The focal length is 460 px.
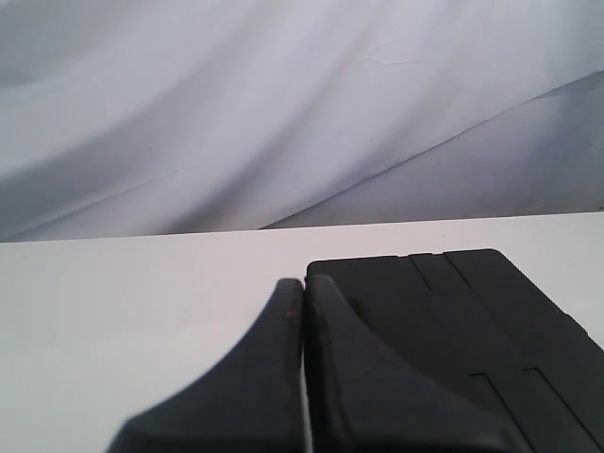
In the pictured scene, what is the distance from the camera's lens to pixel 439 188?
42.22 inches

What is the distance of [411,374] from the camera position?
0.07 metres

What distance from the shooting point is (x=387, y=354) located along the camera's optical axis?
0.258ft

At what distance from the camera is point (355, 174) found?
1.02m

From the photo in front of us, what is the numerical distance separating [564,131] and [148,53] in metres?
0.89

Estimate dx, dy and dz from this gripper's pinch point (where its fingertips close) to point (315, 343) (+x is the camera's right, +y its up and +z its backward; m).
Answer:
(0.001, 0.004, 0.025)

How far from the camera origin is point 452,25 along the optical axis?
0.90 meters

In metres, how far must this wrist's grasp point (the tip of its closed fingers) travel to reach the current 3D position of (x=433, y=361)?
0.27

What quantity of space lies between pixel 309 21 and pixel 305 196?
14.27 inches

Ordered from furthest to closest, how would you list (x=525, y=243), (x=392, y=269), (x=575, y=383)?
(x=525, y=243), (x=392, y=269), (x=575, y=383)

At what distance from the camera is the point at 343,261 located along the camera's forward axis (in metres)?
0.51

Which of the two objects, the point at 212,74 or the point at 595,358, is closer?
the point at 595,358

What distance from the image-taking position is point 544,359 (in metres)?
0.35

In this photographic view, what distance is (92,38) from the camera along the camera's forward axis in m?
0.84

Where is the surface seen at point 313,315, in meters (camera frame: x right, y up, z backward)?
(0.003, -0.023, -0.097)

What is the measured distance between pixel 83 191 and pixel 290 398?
100.9 cm

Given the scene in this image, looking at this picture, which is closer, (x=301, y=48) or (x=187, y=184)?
(x=301, y=48)

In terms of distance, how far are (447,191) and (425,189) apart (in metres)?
0.06

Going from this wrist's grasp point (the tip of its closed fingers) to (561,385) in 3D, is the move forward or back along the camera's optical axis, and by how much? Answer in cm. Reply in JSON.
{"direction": "forward", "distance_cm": 20.8}

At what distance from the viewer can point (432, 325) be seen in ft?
1.29

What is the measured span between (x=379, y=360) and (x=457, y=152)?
3.363 ft

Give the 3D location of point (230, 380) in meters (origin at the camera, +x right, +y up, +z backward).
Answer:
(-0.010, -0.026, -0.070)

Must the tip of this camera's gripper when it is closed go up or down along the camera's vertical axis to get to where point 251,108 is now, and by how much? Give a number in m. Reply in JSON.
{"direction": "up", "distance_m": 0.225}

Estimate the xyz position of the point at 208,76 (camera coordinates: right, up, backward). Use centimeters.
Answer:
(-17.5, 24.3, -88.1)

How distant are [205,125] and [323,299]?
86.2 cm

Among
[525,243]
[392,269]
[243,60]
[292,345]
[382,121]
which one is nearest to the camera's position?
[292,345]

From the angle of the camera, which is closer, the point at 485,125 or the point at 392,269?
the point at 392,269
